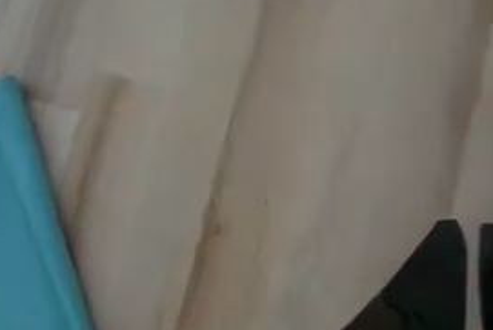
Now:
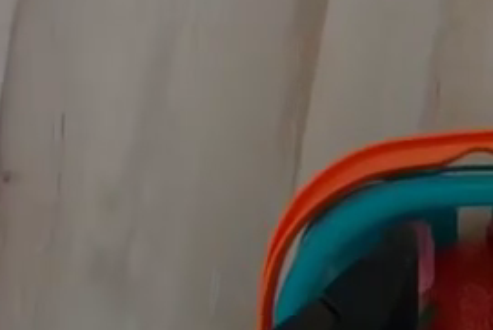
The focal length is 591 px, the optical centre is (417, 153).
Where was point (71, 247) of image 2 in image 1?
[265, 285]
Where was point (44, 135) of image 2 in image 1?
[251, 199]
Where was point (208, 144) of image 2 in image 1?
[378, 213]
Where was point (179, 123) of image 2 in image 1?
[357, 196]
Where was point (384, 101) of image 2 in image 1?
out of view
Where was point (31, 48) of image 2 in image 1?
[247, 134]
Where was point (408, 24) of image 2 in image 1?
out of view
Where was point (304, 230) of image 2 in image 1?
out of view
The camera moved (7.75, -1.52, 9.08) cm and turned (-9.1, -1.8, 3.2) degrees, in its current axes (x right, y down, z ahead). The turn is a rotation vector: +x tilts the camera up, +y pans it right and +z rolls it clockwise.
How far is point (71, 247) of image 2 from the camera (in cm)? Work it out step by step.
In image 1: (265, 285)
Lens distortion: small
Without the rotation = (265, 285) rotated by (9.1, 1.8, -3.2) degrees = (293, 196)
Parallax in x = 293 - 71 = 222 px
Pixels from centre = 293 - 417 = -124 px
Depth = (focal length × move right - pixels from centre × move ahead) / parallax = (591 × 7.75 - (-124) × 9.08) / 222 = (4580.25 - (-1125.92)) / 222 = 5706.17 / 222 = 25.7 cm
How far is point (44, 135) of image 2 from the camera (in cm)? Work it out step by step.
In image 1: (251, 199)
Lens distortion: small
Without the rotation = (251, 199) rotated by (9.1, 1.8, -3.2) degrees = (271, 114)
Parallax in x = 271 - 44 = 227 px
Pixels from centre = 271 - 417 = -146 px
Depth = (focal length × move right - pixels from centre × move ahead) / parallax = (591 × 7.75 - (-146) × 9.08) / 227 = (4580.25 - (-1325.68)) / 227 = 5905.93 / 227 = 26.0 cm
